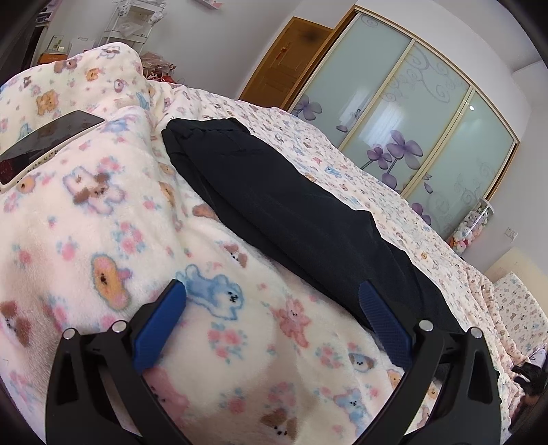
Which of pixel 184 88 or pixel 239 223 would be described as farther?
pixel 184 88

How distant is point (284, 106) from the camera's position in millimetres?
2202

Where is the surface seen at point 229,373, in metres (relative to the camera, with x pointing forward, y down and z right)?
(0.079, 0.070, -0.020)

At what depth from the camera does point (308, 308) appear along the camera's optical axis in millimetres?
158

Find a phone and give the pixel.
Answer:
[45,140]

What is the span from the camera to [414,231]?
0.850m

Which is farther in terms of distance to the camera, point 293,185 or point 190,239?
point 293,185

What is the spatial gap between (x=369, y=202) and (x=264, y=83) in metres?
2.925

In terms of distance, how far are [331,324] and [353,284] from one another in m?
0.063

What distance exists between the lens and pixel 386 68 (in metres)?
1.568

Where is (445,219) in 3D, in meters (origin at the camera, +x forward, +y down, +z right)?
(1.815, -0.043, 1.984)

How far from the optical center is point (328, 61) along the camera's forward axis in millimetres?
1808

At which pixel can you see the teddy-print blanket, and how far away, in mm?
[103,219], 89 mm

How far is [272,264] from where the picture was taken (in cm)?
18.3

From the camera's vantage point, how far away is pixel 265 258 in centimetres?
18.3

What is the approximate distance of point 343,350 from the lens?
5.12 inches

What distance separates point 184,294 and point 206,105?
43.3cm

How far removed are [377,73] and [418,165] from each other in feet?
3.613

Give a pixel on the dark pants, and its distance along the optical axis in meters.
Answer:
(295, 219), 0.233 meters

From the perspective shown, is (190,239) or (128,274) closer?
(128,274)
